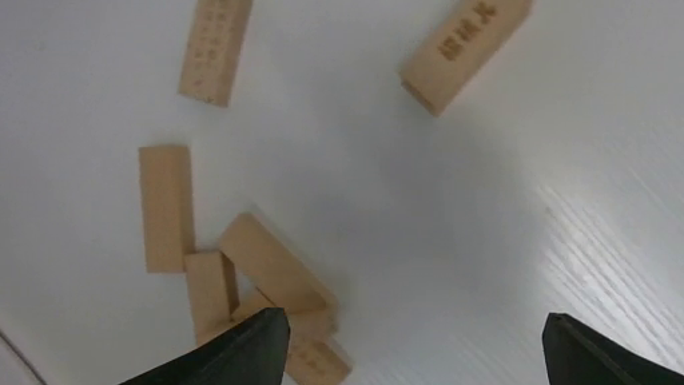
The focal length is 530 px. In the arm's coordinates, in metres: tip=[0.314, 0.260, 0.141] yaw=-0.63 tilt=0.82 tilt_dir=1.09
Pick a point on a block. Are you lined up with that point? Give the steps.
Block: at (493, 10)
Where the gripper would land if it went straight down: (454, 274)
Error right in the picture ≈ 0.022 m
Error up in the picture ≈ 0.133 m
Picture right, in the arm's axes = (cos(yaw), sin(yaw)) = (cos(-0.63), sin(-0.63)) = (0.808, -0.589)
Picture up, in the arm's axes = (-sin(yaw), cos(yaw)) = (0.589, 0.808)
Move = error right × picture right + error up × picture up = 0.022 × (0.808, -0.589) + 0.133 × (0.589, 0.808) = (0.096, 0.095) m
Target = tip + move = (0.314, 0.260) + (0.096, 0.095) = (0.410, 0.355) m
Distance to move = √(0.096² + 0.095²) = 0.135 m
Lined up (within 0.02 m)? 0.135 ≥ 0.02, so no
